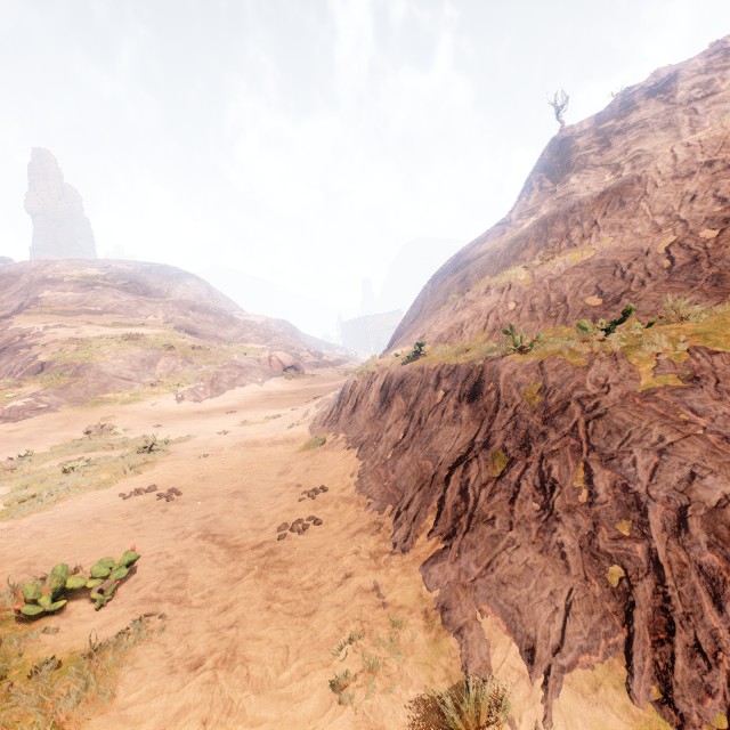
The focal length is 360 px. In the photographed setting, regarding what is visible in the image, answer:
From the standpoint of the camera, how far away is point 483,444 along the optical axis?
5.20m

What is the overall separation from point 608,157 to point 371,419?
31.3 meters

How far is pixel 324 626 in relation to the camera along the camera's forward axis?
12.6 feet

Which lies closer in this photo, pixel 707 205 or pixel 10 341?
pixel 707 205

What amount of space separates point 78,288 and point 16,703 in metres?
65.9

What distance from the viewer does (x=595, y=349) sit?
5.30 metres

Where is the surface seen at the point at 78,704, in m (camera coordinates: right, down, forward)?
(-2.59, 3.06, 3.29)

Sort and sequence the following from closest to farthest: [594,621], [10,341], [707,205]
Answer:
1. [594,621]
2. [707,205]
3. [10,341]

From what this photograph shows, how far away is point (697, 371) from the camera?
4.37m

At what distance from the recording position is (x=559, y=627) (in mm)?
2926

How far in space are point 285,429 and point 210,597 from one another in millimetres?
9335

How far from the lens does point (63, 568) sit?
15.4ft

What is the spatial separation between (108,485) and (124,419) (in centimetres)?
1303

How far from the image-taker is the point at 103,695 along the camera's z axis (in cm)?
329

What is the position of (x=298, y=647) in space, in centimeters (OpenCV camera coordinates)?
(-67, 285, 368)

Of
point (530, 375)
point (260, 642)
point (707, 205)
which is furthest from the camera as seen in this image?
point (707, 205)

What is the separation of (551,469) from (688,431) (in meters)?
1.32

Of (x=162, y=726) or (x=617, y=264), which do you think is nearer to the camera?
(x=162, y=726)

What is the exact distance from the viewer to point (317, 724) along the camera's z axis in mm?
2893

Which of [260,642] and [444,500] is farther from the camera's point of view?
[444,500]

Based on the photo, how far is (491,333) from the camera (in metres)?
10.2

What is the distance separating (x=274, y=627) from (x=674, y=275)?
360 inches

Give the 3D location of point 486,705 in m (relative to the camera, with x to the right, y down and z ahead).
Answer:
(0.87, 2.44, 2.62)
